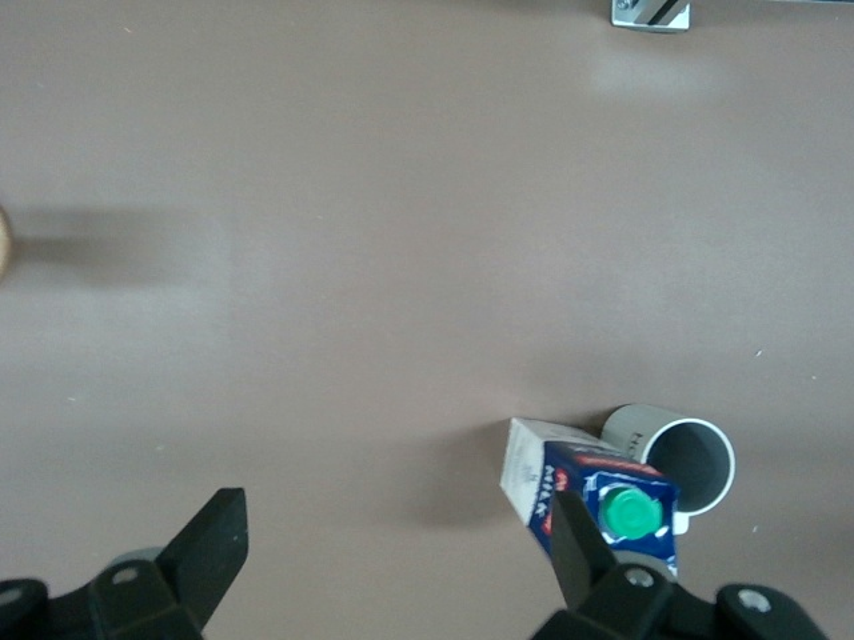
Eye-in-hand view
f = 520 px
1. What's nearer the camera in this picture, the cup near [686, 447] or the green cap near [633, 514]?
The green cap
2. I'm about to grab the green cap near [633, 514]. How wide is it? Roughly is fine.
About 4 centimetres
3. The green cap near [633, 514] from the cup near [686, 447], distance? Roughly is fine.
About 21 centimetres
